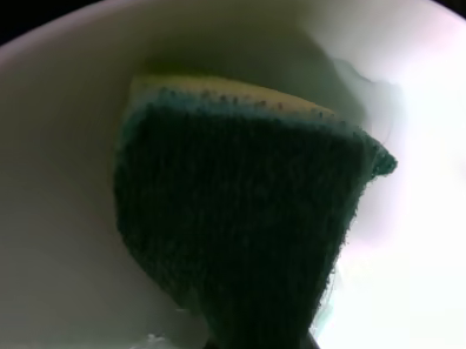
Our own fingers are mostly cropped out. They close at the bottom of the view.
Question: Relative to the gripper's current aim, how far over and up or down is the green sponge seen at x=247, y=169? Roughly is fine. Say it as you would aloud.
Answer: Zero centimetres to the left, five centimetres up

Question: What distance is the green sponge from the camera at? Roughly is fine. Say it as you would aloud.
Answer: Seven centimetres

